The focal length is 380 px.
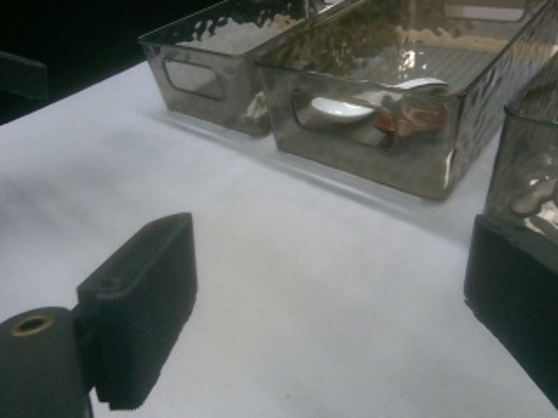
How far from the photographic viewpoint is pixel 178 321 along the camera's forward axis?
0.086 m

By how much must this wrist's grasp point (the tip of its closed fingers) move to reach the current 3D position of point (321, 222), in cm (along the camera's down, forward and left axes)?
(0.2, 14.3, -1.5)

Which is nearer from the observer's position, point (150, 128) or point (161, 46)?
point (161, 46)

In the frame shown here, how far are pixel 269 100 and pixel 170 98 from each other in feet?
0.534

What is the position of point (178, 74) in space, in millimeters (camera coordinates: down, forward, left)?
(-130, 368, 96)

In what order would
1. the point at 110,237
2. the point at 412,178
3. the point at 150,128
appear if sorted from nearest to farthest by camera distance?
1. the point at 412,178
2. the point at 110,237
3. the point at 150,128

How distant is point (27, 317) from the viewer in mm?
65

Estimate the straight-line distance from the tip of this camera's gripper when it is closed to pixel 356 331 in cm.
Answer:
10.1

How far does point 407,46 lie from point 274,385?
0.408 metres

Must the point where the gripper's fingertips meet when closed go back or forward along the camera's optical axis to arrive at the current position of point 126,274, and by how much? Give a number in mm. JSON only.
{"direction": "back", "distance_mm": 42}

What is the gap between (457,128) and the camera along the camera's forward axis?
8.30 inches

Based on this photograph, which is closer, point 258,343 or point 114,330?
point 114,330

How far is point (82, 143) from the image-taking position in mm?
399

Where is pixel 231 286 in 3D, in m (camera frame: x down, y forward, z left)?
(0.046, 0.228, 0.028)

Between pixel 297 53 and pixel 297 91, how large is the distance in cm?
7.3

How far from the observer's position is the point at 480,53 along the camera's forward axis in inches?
15.63

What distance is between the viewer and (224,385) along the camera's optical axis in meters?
0.185

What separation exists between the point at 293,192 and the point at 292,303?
0.097m

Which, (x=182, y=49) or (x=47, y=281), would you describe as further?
(x=182, y=49)

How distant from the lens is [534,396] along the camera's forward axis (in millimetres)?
155

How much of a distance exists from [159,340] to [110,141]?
359 millimetres

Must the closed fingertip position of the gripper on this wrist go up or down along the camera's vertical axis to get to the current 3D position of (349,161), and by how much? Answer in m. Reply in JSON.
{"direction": "up", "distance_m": 0.041}

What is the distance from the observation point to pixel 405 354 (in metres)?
0.178

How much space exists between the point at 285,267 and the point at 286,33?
20.5 cm

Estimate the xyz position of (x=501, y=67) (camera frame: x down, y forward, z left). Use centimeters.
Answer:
(-9.0, 23.2, -14.0)

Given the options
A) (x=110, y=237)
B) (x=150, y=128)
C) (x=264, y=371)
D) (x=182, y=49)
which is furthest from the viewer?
(x=150, y=128)

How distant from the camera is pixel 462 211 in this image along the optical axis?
23.8 cm
